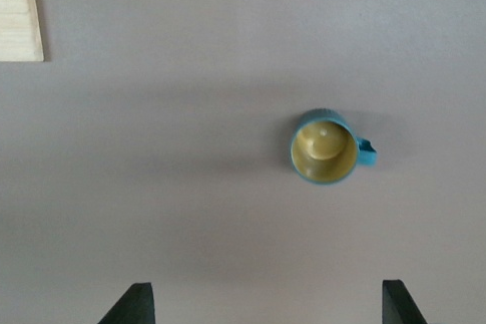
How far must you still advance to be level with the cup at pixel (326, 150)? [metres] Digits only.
0.391
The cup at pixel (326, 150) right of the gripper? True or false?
true
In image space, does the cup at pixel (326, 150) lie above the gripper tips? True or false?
true
